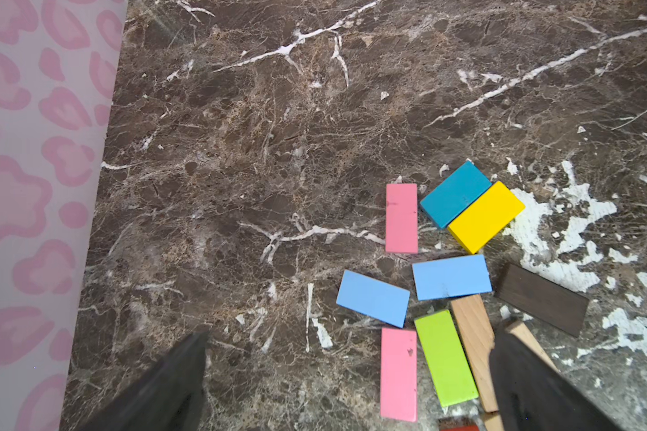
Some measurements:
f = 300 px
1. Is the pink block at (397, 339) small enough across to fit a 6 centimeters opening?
Yep.
